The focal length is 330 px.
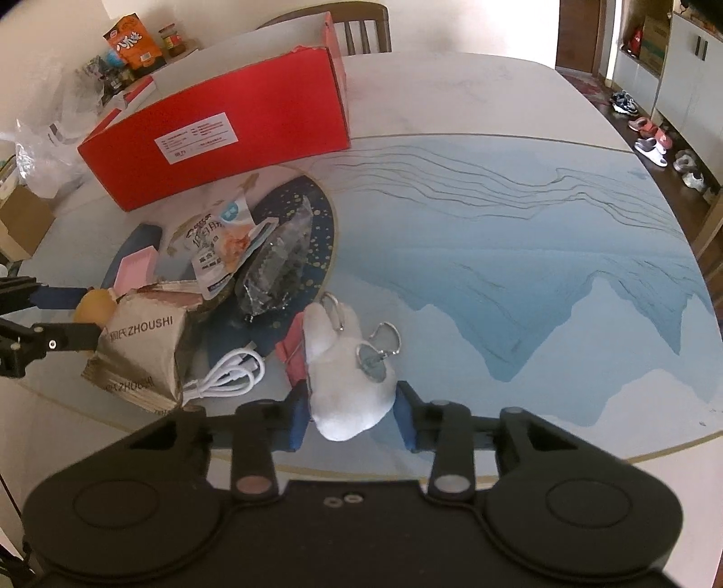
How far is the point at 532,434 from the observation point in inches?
3.00

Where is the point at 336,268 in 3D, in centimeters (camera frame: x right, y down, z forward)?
(-1.1, -2.8, 22.4)

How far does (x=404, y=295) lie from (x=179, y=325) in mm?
139

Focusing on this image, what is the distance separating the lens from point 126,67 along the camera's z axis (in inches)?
29.49

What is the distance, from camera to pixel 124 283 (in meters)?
0.252

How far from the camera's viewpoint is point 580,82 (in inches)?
68.14

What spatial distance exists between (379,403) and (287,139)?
0.254m

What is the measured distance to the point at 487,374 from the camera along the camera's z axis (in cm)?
17.0

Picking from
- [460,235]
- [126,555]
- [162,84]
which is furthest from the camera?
[162,84]

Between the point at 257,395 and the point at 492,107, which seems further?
the point at 492,107

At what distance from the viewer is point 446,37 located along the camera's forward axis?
0.830 m

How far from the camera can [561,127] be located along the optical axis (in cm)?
27.4

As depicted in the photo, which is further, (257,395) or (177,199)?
(177,199)

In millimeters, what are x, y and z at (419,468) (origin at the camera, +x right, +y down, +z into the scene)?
(33, 79, 152)

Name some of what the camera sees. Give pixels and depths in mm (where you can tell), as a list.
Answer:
- white fluffy plush keychain (346,381): 126 mm
- crumpled brown snack bag (140,350): 170 mm
- coiled white cable (230,367)

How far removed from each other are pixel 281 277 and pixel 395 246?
8.1cm

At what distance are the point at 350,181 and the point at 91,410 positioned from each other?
28.8 cm

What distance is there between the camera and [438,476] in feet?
0.198
